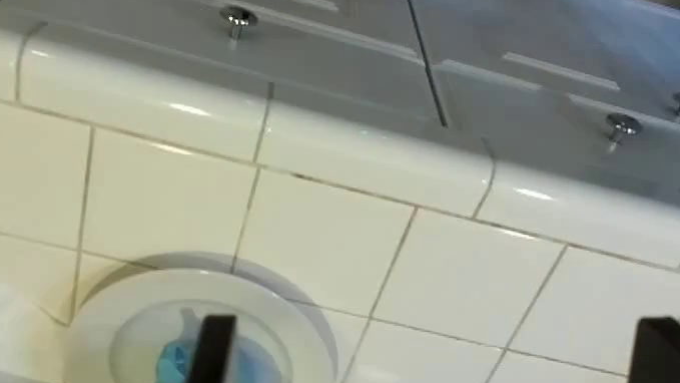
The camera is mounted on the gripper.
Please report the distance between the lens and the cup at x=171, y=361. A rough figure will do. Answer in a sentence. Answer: The camera is 511 mm from the cup at x=171, y=361.
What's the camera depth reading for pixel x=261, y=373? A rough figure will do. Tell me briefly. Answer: 566 mm or so.
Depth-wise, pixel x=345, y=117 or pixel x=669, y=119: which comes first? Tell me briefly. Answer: pixel x=345, y=117
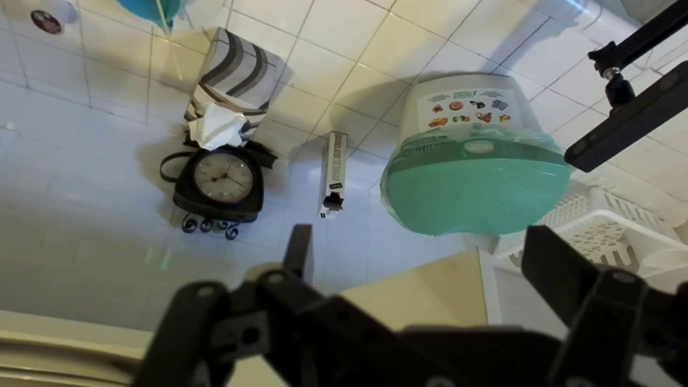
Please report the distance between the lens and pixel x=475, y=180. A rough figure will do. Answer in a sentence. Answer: The camera is 602 mm from pixel x=475, y=180.
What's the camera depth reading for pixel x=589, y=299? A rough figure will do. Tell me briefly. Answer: 98 mm or so.
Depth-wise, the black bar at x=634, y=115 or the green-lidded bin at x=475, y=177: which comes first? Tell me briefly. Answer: the black bar
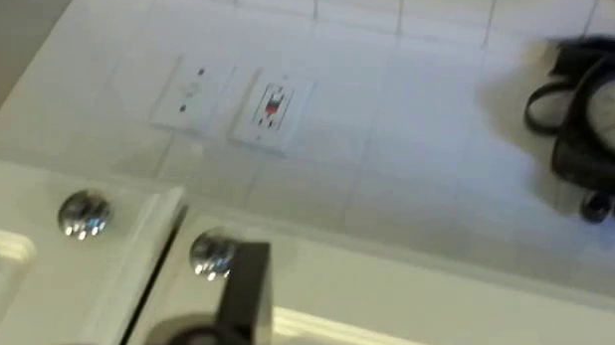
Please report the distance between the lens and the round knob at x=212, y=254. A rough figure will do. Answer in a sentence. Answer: The camera is 436 mm from the round knob at x=212, y=254.
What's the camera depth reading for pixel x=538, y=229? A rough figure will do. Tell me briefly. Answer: 782 mm or so.
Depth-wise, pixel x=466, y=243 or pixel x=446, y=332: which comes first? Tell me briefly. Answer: pixel x=446, y=332
